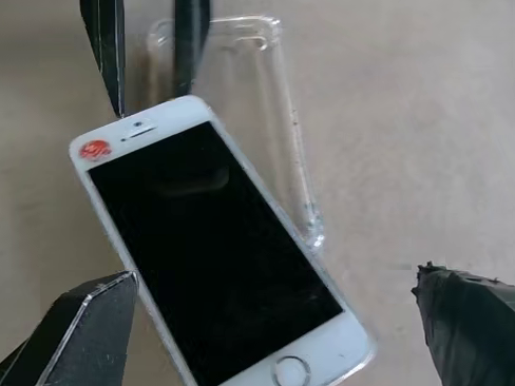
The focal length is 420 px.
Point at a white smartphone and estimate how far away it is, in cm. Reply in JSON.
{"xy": [260, 332], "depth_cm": 12.0}
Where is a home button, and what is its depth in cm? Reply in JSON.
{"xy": [290, 369], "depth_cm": 11.6}
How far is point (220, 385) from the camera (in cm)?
11.3
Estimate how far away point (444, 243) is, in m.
0.156
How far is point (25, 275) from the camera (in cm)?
14.5
